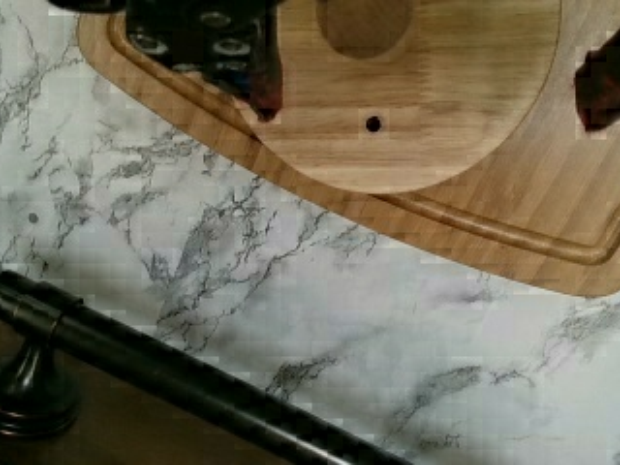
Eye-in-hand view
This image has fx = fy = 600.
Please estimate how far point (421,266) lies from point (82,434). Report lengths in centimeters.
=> approximately 18.3 cm
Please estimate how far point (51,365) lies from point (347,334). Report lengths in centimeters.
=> approximately 14.9 cm
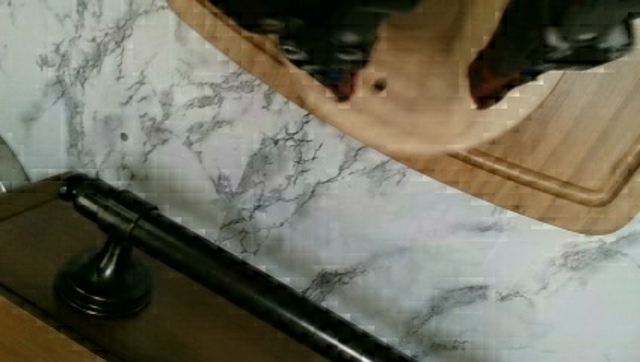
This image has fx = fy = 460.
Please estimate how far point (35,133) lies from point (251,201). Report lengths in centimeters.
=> approximately 17.4 cm
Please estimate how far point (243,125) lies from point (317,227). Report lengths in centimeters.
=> approximately 8.3 cm
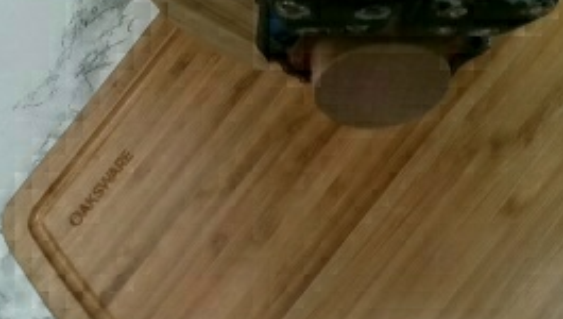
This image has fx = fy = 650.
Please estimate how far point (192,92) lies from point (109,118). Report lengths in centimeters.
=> approximately 4.9 cm
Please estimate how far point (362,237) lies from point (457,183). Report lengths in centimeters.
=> approximately 4.9 cm
